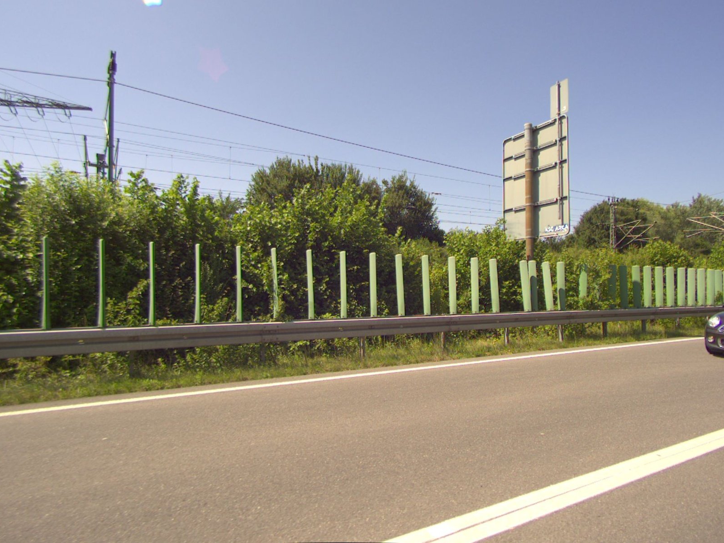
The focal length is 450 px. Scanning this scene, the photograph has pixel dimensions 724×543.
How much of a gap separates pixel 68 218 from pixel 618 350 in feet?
36.6

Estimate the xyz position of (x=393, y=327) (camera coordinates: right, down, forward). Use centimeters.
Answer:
(59, 103, 852)

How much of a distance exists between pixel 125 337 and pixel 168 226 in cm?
408

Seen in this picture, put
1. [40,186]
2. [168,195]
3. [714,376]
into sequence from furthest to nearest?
[168,195]
[40,186]
[714,376]

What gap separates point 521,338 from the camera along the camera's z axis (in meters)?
10.9

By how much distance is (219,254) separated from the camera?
1005cm

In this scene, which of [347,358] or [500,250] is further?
[500,250]

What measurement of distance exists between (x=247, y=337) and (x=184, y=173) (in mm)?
5835

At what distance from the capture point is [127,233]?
891 centimetres

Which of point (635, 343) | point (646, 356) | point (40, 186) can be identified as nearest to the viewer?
point (40, 186)

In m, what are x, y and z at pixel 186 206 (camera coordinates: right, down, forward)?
(-3.95, -1.41, 9.87)

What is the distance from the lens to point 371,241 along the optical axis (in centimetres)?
1153

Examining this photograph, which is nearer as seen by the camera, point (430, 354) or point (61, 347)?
point (61, 347)

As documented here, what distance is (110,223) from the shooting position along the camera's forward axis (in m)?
8.38

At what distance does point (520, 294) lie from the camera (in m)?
11.1

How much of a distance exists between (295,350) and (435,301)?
244 inches

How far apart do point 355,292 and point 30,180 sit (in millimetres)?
7434

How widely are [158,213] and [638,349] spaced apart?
1071 cm

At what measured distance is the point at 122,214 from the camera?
8.50m

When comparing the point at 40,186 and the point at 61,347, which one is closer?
the point at 61,347

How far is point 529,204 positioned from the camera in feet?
43.8

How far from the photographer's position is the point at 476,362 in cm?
785

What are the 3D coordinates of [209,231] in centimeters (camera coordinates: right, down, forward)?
(-355, -90, 1022)
